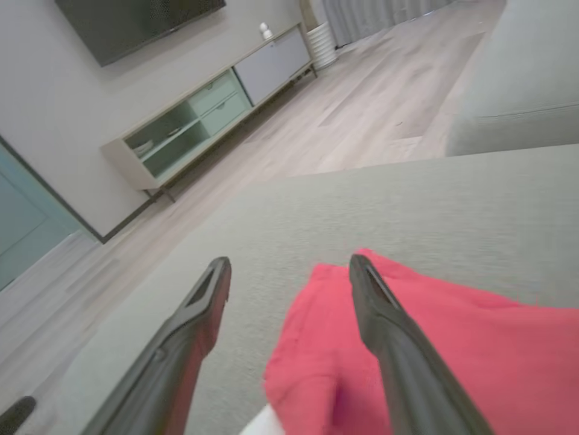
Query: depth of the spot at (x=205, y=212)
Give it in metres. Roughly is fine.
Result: 1.63 m.
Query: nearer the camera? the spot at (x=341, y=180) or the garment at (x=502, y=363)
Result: The garment at (x=502, y=363).
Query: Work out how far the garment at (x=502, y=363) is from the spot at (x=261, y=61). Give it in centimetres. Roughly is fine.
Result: 271 cm.
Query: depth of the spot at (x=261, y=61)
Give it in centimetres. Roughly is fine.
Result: 247 cm.
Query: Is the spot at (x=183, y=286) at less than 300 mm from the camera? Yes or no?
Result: No.
